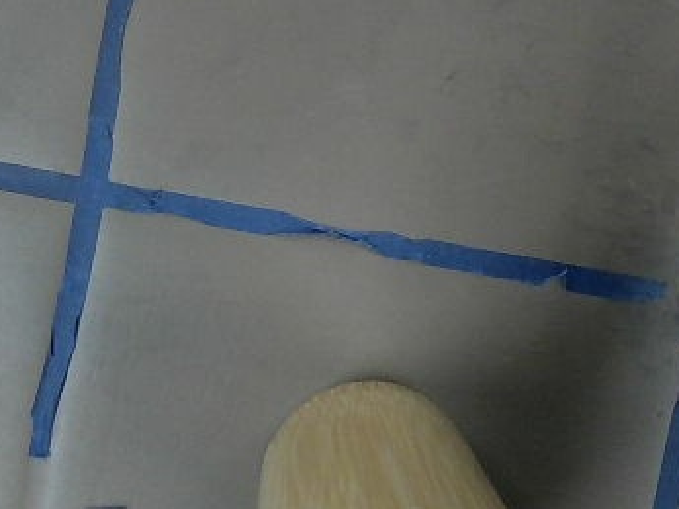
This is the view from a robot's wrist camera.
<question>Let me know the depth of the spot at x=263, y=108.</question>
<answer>about 0.330 m</answer>
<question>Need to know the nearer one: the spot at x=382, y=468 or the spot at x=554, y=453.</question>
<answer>the spot at x=382, y=468</answer>
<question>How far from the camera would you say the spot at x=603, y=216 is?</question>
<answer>about 0.341 m</answer>
